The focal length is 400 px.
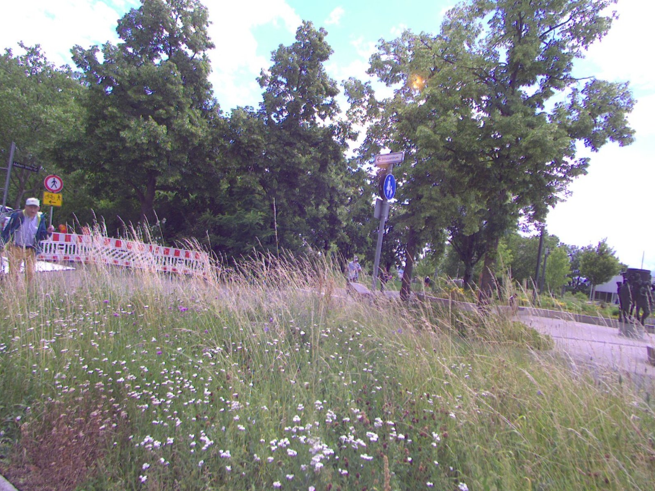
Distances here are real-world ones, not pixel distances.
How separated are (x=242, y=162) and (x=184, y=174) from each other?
2550 mm

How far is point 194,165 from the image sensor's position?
18.4 metres

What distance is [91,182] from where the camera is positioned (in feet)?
67.7

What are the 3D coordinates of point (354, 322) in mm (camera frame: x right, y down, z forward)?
(332, 934, 5069)

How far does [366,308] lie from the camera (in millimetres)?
5778

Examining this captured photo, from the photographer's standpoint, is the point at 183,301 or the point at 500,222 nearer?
the point at 183,301

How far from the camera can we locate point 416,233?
16298 mm

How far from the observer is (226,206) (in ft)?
57.0

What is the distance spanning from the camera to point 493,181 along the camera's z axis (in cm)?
1159

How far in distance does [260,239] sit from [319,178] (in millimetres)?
4025

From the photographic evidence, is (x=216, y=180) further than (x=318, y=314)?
Yes

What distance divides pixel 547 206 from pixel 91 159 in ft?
54.4

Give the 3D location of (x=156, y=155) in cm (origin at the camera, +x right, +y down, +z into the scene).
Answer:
(-637, -322, 1507)

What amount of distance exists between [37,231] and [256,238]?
36.9 ft

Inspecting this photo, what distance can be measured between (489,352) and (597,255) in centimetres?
3148

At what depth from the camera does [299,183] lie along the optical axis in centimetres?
1893

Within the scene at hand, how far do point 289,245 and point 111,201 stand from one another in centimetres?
1001

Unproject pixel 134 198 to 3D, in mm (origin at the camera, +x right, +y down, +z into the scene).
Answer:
(-10949, -2538, 22785)

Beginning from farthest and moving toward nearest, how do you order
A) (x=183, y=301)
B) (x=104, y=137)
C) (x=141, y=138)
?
(x=104, y=137)
(x=141, y=138)
(x=183, y=301)

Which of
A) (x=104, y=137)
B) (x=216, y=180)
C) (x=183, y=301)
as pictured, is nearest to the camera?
(x=183, y=301)

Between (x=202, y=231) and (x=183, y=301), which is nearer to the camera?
(x=183, y=301)

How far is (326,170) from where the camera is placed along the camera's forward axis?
64.6 ft

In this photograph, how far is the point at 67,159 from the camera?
15.6 m
